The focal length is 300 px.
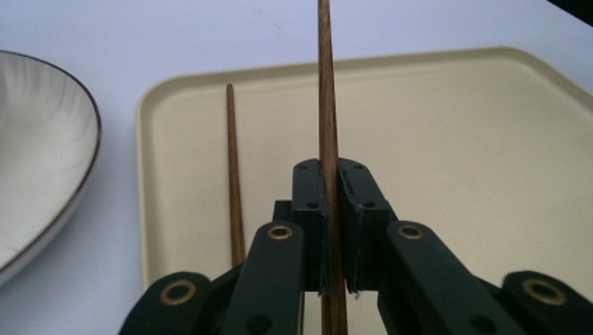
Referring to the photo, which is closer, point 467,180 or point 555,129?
point 467,180

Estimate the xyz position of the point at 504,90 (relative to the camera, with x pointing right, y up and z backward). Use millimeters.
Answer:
(193, 73, -281)

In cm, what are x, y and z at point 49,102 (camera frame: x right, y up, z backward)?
(-15.2, 4.0, -18.5)

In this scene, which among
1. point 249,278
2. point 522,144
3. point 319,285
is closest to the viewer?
point 249,278

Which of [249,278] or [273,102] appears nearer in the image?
[249,278]

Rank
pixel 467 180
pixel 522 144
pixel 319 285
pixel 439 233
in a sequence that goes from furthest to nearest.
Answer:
pixel 522 144 → pixel 467 180 → pixel 439 233 → pixel 319 285

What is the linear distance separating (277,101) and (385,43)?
6.01 inches

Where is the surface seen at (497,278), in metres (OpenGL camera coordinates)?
(0.109, -0.061, -0.164)

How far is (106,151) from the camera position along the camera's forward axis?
0.187 meters

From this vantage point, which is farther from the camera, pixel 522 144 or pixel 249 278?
pixel 522 144

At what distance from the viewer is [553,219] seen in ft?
0.636

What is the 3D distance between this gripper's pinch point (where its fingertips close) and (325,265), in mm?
38

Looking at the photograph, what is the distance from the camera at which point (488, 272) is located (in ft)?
0.545

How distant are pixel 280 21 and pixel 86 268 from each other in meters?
0.275

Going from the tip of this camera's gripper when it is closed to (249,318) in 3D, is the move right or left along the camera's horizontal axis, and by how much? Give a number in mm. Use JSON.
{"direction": "left", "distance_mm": 17}

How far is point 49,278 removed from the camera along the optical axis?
5.50 inches

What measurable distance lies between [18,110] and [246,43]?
175mm

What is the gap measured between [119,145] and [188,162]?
1.84 inches

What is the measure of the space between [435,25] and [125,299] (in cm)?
39.3

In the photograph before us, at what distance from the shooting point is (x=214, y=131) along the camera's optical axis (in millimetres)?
205

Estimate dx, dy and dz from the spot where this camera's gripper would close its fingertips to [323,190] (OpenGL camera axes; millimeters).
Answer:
(-2, 1, 24)

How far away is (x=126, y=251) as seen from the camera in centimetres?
15.2

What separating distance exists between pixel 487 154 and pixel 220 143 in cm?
19.3

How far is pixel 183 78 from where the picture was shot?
8.67 inches

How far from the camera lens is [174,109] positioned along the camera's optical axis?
0.213 meters

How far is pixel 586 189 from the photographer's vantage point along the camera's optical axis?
21.4cm

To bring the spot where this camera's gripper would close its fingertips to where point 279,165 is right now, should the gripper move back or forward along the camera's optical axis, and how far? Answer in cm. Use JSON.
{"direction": "forward", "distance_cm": 8.0}
